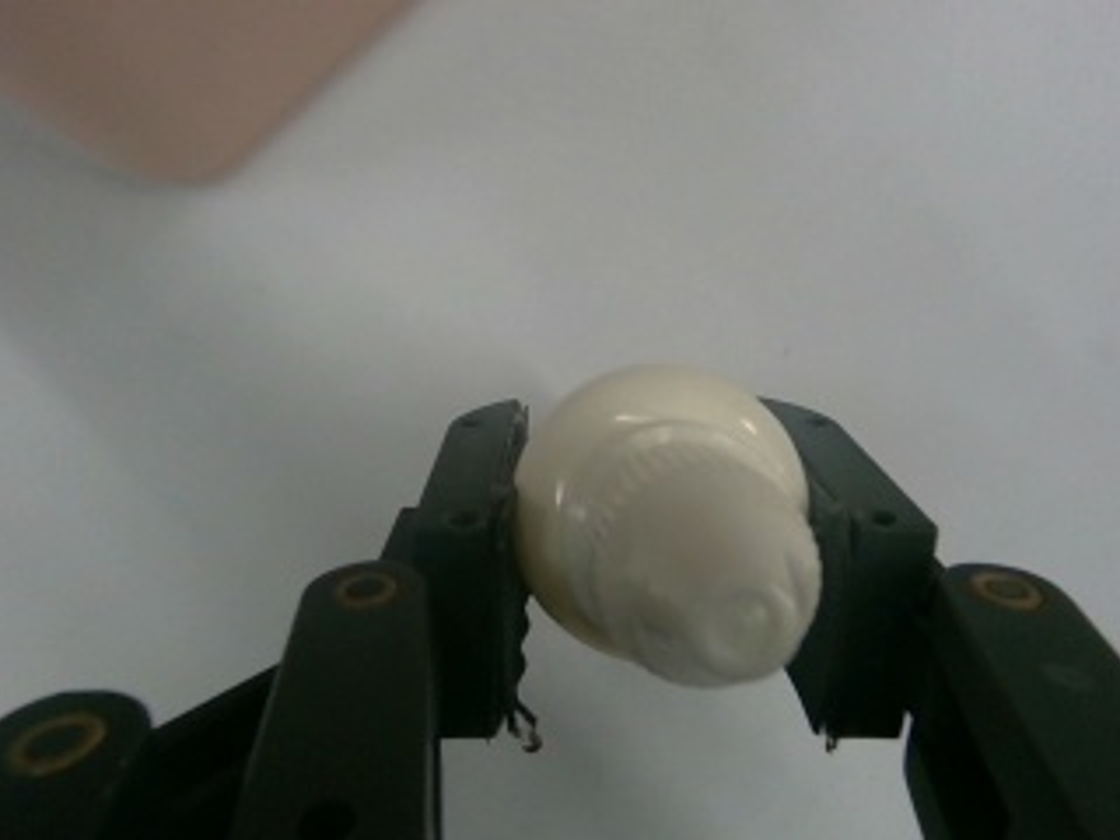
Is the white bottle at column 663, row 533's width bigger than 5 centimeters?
no
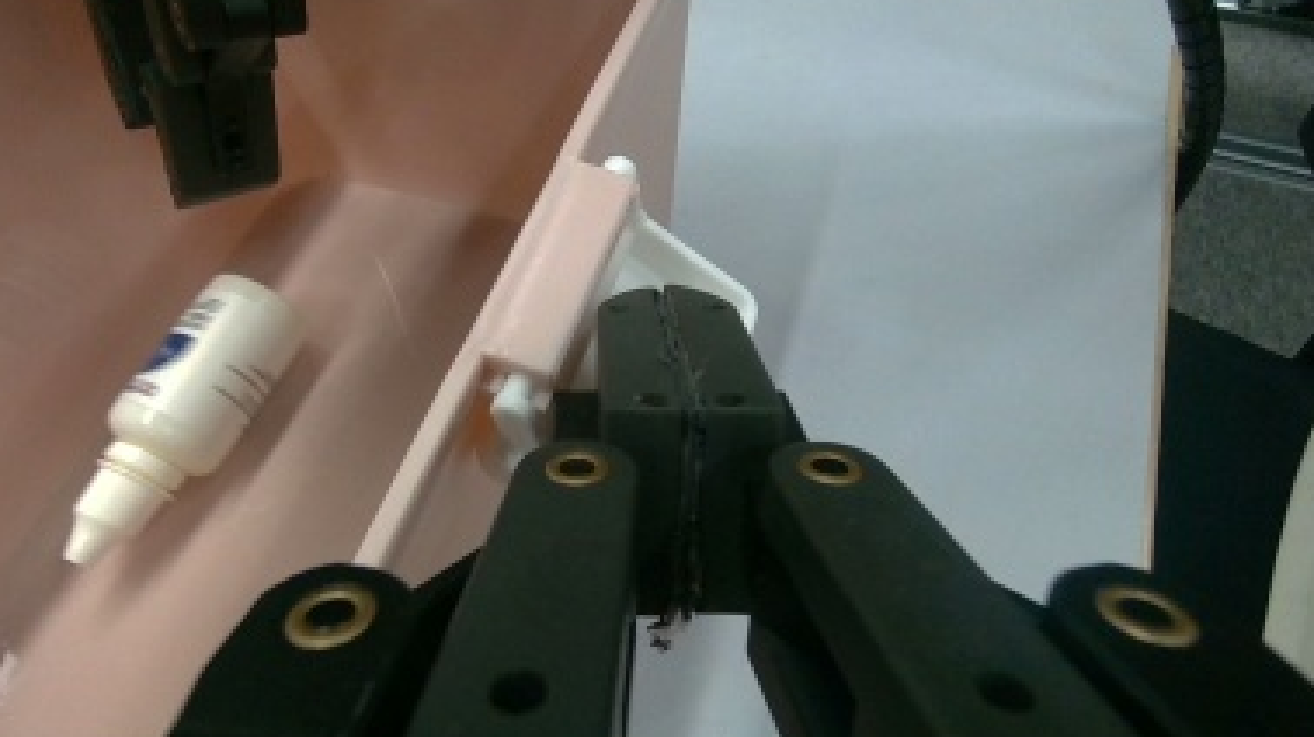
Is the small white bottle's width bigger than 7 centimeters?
no
